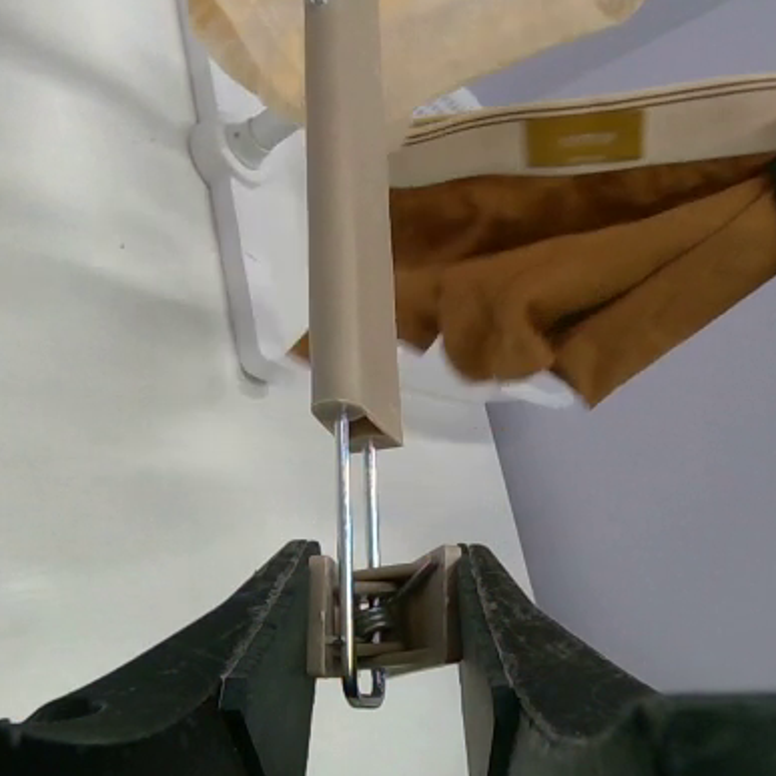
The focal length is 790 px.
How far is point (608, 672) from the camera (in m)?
0.083
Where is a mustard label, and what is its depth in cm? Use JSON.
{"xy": [588, 137], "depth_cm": 37.2}
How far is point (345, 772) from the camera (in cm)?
51.9
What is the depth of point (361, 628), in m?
0.138
